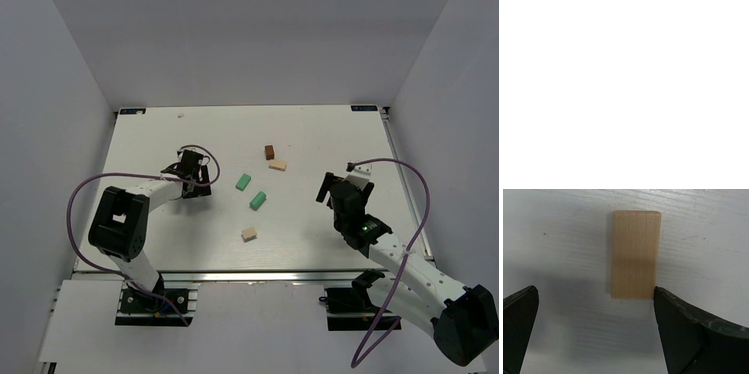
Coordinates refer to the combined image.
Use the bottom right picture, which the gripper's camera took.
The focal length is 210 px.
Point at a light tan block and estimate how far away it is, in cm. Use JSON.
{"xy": [636, 256], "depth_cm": 13.5}
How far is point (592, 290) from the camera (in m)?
0.159
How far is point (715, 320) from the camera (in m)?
0.085
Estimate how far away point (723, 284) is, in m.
0.152
